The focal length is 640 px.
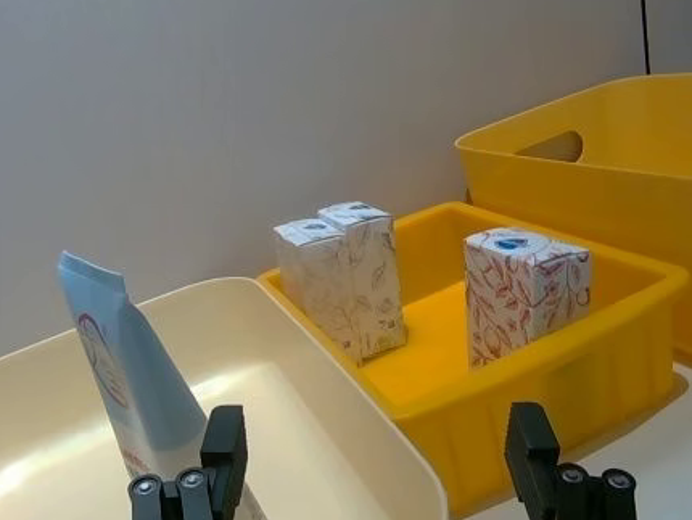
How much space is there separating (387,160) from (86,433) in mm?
307

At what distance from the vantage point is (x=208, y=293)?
0.471 m

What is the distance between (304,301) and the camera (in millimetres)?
419

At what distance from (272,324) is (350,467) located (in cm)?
12.7

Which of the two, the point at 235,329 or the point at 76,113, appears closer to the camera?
the point at 76,113

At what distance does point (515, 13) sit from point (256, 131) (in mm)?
235

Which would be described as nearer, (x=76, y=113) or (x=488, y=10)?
(x=76, y=113)

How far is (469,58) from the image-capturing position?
1.699 ft

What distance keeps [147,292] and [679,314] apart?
1.157 feet

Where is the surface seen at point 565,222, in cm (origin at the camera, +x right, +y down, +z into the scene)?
(14.1, -2.3, 40.5)

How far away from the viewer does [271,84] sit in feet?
1.527

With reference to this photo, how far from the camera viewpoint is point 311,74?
47.5cm

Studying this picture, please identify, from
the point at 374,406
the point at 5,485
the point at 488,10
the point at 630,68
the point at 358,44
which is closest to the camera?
the point at 374,406

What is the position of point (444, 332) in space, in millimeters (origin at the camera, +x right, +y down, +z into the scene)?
(73, 54, 467)

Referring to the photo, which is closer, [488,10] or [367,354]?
[367,354]

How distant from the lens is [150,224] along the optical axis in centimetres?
45.6

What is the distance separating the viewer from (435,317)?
49.0cm

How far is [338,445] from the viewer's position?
1.134 feet

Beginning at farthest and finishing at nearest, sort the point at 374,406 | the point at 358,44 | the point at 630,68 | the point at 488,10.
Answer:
1. the point at 630,68
2. the point at 488,10
3. the point at 358,44
4. the point at 374,406

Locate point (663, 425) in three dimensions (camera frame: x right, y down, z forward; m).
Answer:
(0.166, 0.086, 0.320)

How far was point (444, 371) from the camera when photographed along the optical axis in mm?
420

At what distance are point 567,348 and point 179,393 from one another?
0.172 meters

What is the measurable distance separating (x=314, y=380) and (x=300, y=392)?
4.7cm
